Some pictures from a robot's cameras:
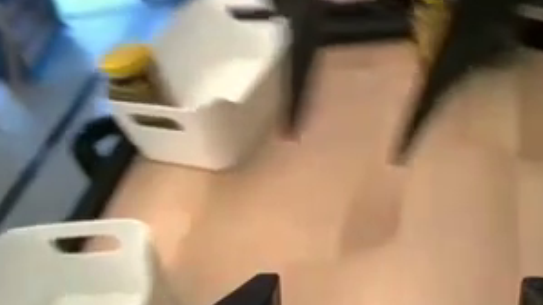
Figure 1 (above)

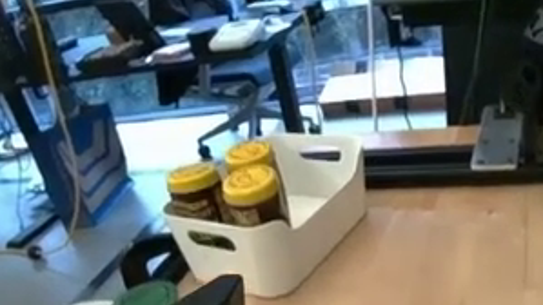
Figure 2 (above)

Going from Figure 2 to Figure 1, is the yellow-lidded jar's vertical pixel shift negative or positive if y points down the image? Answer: Negative.
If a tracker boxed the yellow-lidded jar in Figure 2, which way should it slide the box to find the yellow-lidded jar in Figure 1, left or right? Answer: Left.
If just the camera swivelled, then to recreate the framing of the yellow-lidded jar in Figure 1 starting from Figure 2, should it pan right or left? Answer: Right.
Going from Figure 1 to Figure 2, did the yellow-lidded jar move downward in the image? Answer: Yes.
